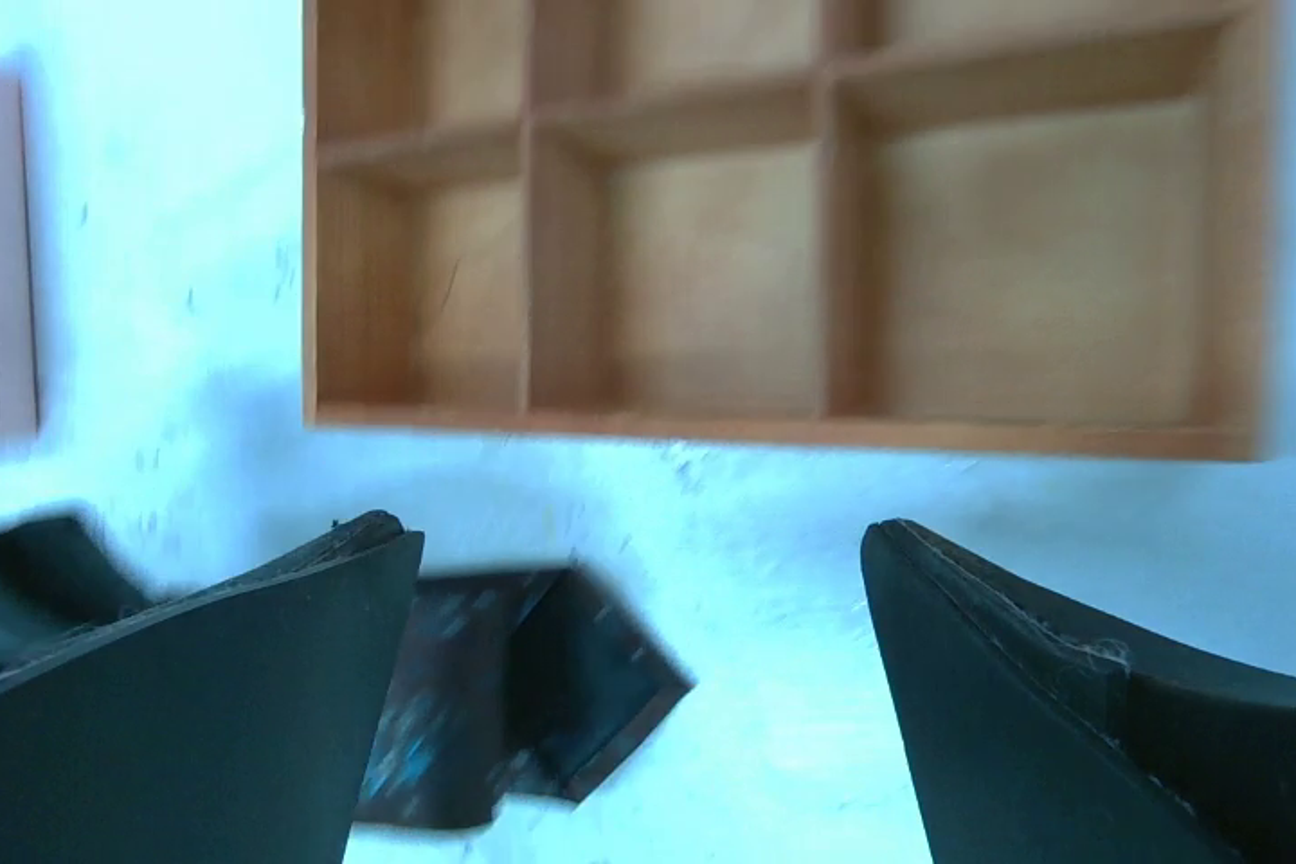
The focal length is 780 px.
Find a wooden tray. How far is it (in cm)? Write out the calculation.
Pixel: (872, 224)
Edge pixels: (307, 224), (1268, 229)
Size in the image = √((1268 − 307)² + (229 − 224)²) = 961 px
True size ≈ 25.8 cm
Depth = focal length × true size ÷ size in the image = 780 × 25.8 ÷ 961 = 20.9 cm
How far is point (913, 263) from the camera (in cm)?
22.2
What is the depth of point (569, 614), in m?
0.260
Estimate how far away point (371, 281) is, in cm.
27.7
